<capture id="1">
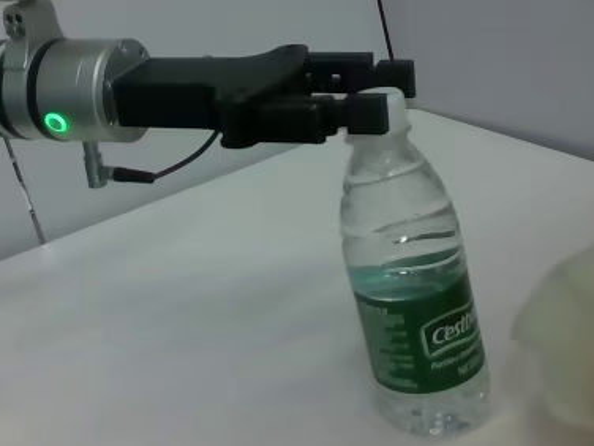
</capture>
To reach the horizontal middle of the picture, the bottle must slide left.
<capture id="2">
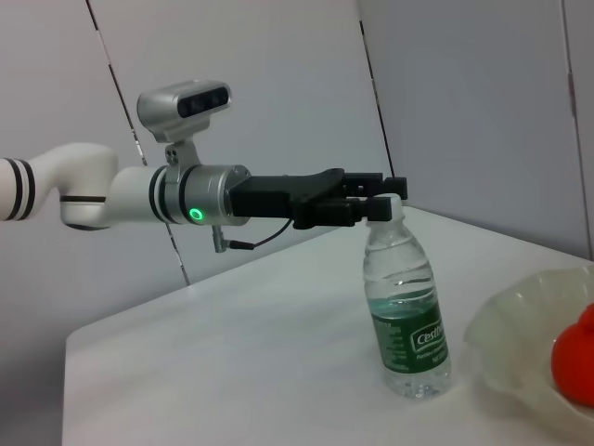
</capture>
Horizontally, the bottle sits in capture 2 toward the right.
